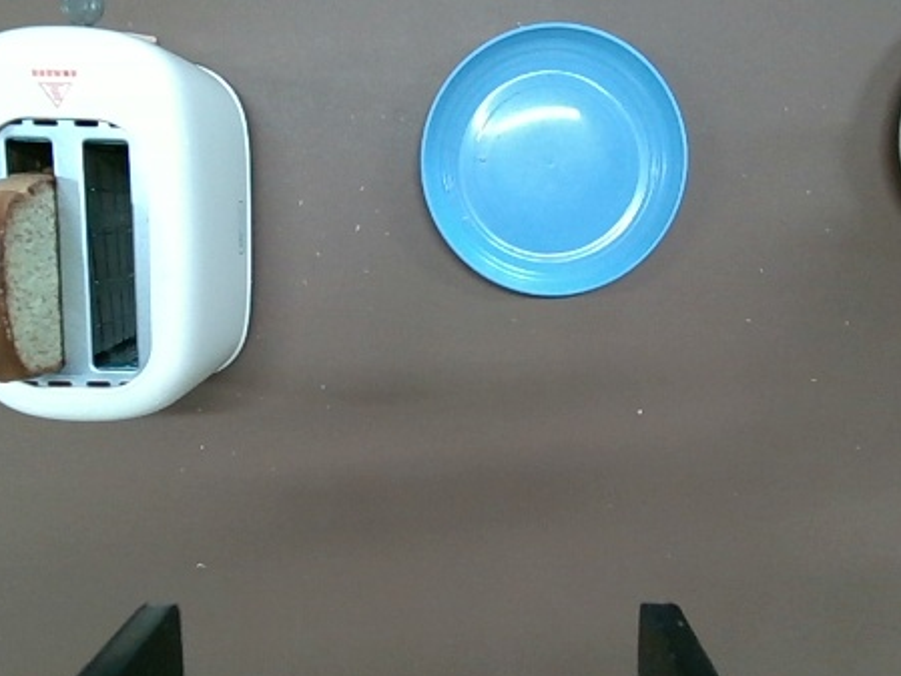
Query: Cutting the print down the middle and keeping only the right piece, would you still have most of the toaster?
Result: no
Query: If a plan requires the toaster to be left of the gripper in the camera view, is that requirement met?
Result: yes
